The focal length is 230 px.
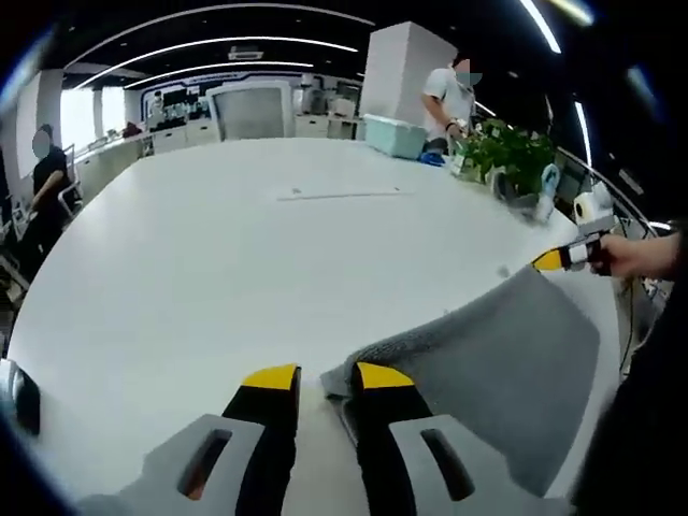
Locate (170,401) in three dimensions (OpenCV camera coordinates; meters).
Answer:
(-0.103, 0.088, 0.094)

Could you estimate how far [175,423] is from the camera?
84mm

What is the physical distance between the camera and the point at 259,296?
0.18 metres

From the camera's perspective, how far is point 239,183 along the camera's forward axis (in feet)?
1.20

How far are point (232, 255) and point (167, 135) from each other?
2502 mm

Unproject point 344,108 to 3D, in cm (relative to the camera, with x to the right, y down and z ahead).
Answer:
(13.4, -216.8, 268.7)

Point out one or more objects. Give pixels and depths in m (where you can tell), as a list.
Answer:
- white table (246, 269): 0.198 m
- paper roll (588, 204)
- potted plant (511, 151): 0.489 m
- thin strip (344, 195): 0.362 m
- teal box (397, 134): 0.659 m
- grey towel (504, 371): 0.133 m

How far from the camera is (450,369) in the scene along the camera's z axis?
0.445 ft

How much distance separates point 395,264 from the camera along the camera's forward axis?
0.759 feet

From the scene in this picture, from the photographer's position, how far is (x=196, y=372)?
11.5 cm

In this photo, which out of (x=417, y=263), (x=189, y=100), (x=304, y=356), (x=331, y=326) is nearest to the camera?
(x=304, y=356)

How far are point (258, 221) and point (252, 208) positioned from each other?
0.04 metres

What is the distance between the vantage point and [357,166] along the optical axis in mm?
533

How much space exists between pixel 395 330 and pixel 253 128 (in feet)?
3.62

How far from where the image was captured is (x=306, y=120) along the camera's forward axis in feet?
7.02

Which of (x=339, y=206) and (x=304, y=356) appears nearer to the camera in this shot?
(x=304, y=356)

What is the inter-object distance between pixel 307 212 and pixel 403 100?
321.6cm

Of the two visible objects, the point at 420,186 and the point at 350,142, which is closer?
the point at 420,186
